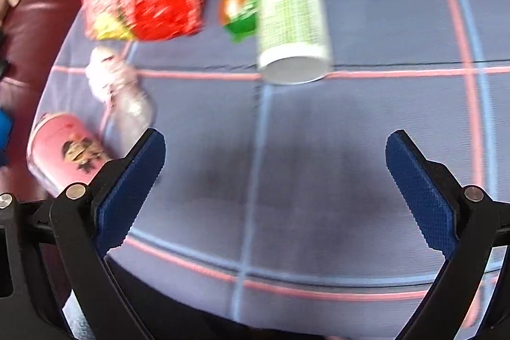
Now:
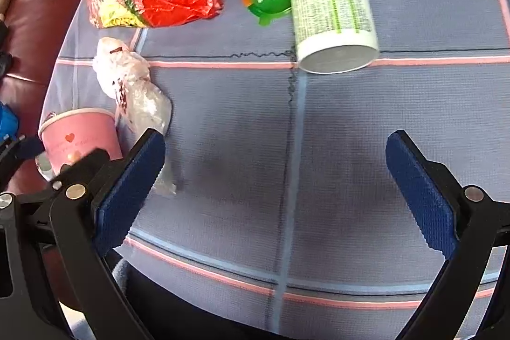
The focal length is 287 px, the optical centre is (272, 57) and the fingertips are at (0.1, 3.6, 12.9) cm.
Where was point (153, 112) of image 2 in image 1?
[137, 114]
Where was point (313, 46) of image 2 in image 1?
[271, 57]
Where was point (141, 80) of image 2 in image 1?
[129, 85]
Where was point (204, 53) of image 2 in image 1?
[185, 64]
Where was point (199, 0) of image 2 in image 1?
[182, 18]
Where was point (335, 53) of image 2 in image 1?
[290, 64]
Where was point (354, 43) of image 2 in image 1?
[306, 55]
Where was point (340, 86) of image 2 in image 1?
[299, 95]
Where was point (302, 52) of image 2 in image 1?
[262, 62]
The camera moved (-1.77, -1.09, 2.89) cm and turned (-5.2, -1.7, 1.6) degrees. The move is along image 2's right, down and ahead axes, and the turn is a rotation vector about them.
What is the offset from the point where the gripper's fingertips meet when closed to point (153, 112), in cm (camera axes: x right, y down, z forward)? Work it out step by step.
In image 1: (137, 114)
Lens distortion: too large to triangulate
Depth ≈ 20.6 cm
Right of the camera ≈ -9.3 cm
Down from the camera ≈ 4.3 cm
From the fingertips = (right, down, depth) − fingertips = (-9.3, 4.3, 20.6) − (0.1, 3.6, 12.9) = (-9.4, 0.7, 7.7) cm
If I closed now, would that point be between the fingertips? no
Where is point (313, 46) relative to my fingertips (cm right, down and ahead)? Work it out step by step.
In image 1: (271, 57)
Lens distortion: small
Without the rotation = (271, 57) rotated by (5.2, 1.7, -1.6) degrees = (279, 31)
Parallax in x = 279 − 313 = -34 px
Pixels from centre = 279 − 272 = 7 px
Depth = (focal length × move right − pixels from centre × move ahead) / parallax = (287 × (-1.77) − 7 × 2.89) / (-34) = (-507.99 − 20.23) / (-34) = -528.22 / (-34) = 15.5 cm
Right of the camera = (x − centre x) × depth / focal length = (313 − 272) × 15.5 / 287 = 2.2 cm
Down from the camera = (y − centre y) × depth / focal length = (46 − 57) × 15.5 / 287 = -0.6 cm
From the fingertips = (right, down, depth) − fingertips = (2.2, -0.6, 15.5) − (0.1, 3.6, 12.9) = (2.1, -4.2, 2.6) cm
If I closed now, would that point be between the fingertips? no
